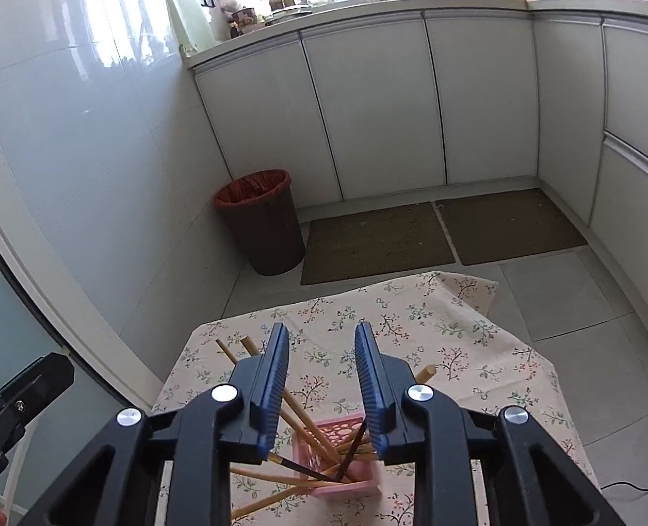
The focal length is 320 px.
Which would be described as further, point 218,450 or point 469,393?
point 469,393

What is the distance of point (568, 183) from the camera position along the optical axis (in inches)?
32.06

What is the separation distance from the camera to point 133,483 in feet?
0.159

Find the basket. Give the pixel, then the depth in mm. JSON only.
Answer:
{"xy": [342, 477], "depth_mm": 255}

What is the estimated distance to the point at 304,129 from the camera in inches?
40.56

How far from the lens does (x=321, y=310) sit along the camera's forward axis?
0.530 metres

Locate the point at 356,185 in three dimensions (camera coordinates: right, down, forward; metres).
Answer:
(0.121, -0.289, 1.166)

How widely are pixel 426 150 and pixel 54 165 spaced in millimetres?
1096

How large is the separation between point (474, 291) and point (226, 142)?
0.967 metres

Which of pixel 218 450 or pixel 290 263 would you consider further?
pixel 290 263

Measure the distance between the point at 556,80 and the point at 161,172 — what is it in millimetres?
1239

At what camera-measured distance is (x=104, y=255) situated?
54.4 centimetres

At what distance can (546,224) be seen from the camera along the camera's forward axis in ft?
3.052

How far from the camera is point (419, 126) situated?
38.95 inches

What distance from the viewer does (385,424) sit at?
7.4 cm

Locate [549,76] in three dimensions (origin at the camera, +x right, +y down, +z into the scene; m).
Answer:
(0.754, -0.613, 0.717)

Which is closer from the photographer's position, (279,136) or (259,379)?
(259,379)

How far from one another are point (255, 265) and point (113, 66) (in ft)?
2.593
